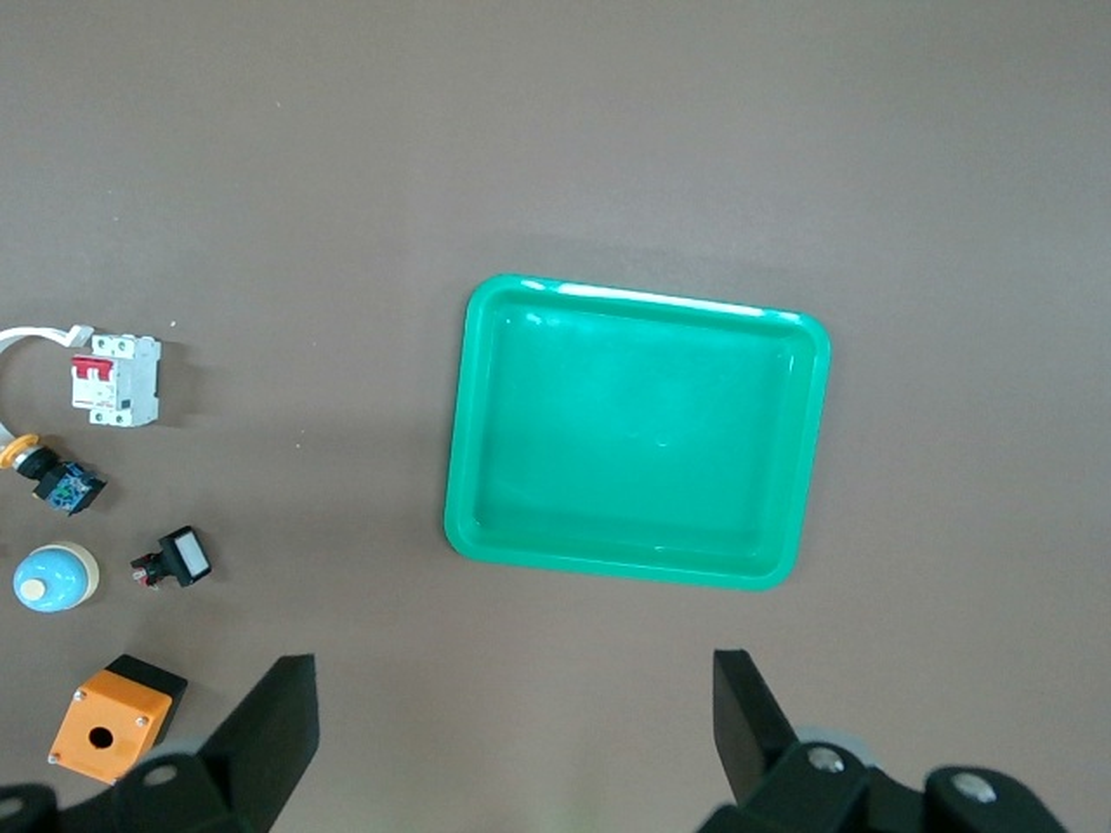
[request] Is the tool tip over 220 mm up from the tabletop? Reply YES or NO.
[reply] YES
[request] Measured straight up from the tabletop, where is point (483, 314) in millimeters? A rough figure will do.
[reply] It's 21 mm up.
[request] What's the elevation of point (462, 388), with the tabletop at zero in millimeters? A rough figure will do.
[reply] It's 24 mm up.
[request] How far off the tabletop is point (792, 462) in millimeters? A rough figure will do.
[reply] Its height is 17 mm.
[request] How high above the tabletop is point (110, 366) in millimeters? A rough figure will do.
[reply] Its height is 66 mm.
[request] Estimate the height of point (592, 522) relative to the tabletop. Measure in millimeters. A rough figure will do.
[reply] Its height is 0 mm.
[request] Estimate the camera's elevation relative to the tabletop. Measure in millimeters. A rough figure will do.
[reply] The camera is at 636 mm.
